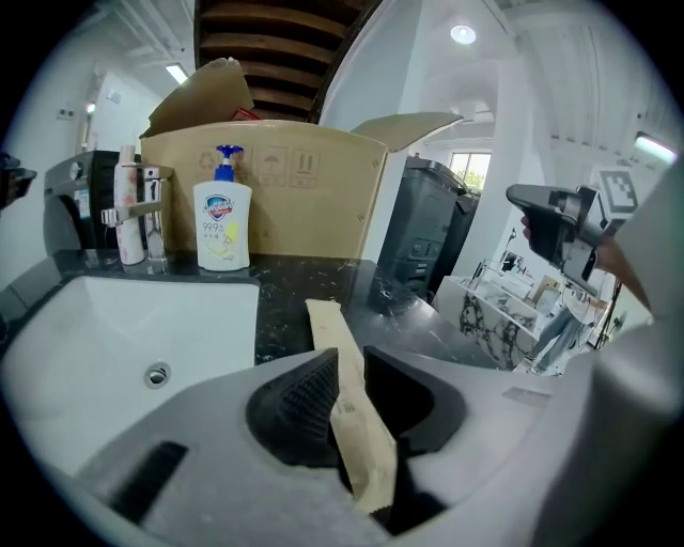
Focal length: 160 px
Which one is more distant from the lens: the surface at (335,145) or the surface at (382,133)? That's the surface at (382,133).
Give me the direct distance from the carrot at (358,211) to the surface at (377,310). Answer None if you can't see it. None
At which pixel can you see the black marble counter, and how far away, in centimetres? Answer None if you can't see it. (322,281), 28.5 centimetres
